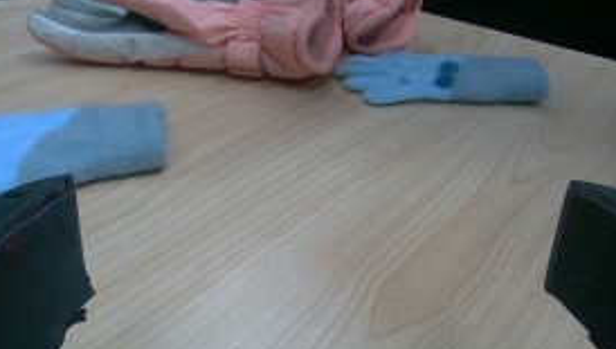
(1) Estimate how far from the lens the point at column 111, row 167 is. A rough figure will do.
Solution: ~22 cm
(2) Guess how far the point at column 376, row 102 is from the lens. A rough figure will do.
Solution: ~31 cm
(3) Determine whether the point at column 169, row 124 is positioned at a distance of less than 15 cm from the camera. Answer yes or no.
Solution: no
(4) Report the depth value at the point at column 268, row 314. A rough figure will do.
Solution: ~16 cm
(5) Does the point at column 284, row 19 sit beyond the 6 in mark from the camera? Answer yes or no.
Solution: yes
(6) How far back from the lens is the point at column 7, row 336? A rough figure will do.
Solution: ~6 cm
